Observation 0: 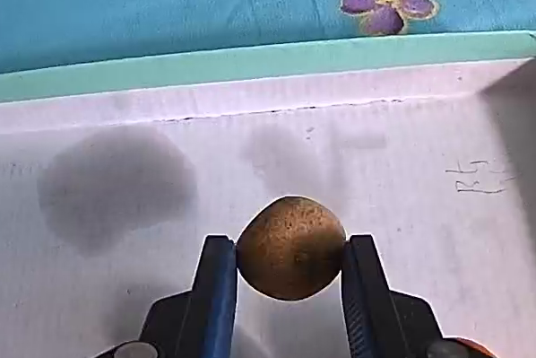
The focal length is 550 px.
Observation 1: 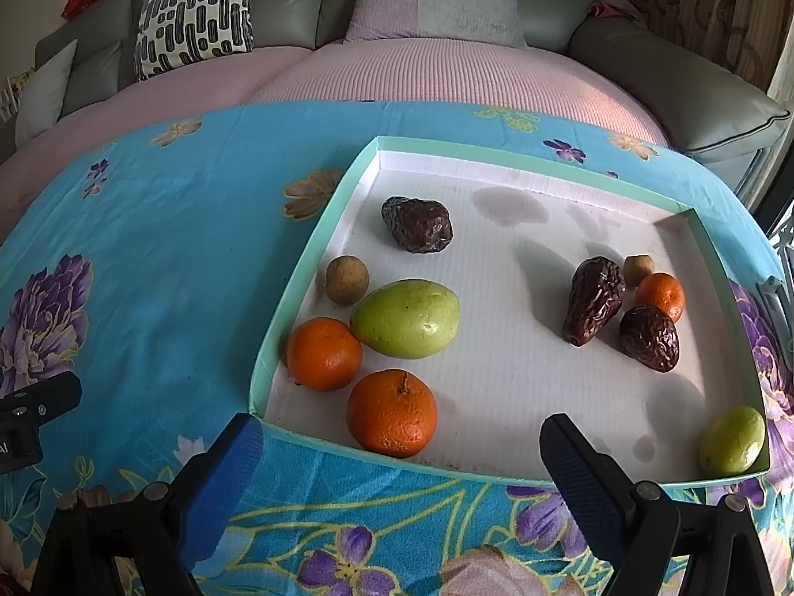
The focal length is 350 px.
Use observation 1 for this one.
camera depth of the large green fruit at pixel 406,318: 16 centimeters.
